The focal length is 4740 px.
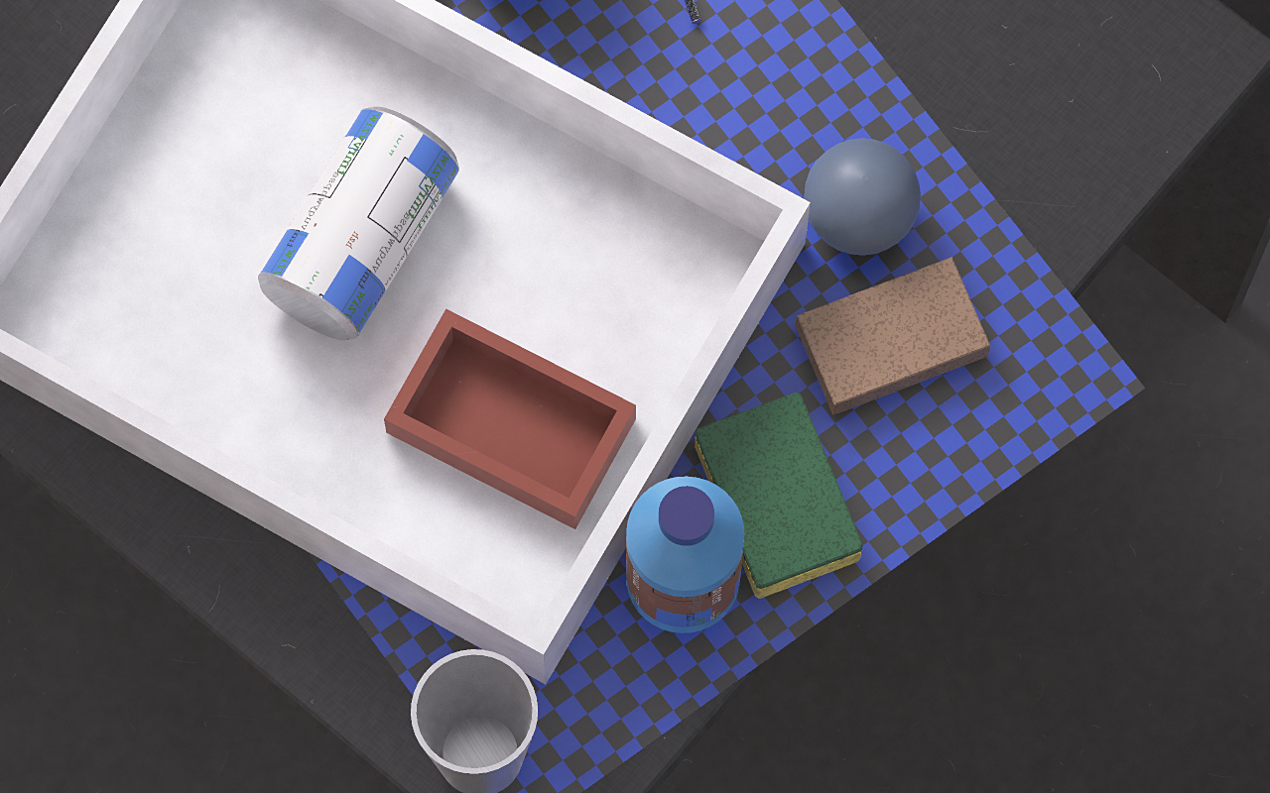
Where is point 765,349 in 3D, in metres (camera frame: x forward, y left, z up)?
(2.717, -0.075, 0.027)

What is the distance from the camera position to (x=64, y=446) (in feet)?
8.858

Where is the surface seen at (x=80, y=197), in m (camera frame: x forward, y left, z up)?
(2.738, 0.320, 0.115)

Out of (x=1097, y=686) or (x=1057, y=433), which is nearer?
(x=1057, y=433)

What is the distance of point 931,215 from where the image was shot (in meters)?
2.739

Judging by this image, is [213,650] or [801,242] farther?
[213,650]

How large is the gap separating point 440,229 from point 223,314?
134 millimetres

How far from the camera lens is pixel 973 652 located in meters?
3.401

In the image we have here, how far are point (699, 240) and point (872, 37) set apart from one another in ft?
0.531

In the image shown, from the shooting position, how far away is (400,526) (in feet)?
8.805

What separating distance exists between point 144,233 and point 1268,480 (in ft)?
3.397

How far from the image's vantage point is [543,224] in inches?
107.64

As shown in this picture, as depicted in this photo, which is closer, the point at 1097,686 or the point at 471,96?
the point at 471,96

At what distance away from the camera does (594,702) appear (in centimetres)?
265.9

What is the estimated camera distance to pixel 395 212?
2.674 metres

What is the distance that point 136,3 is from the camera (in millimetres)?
2694

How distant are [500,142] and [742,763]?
0.767 meters
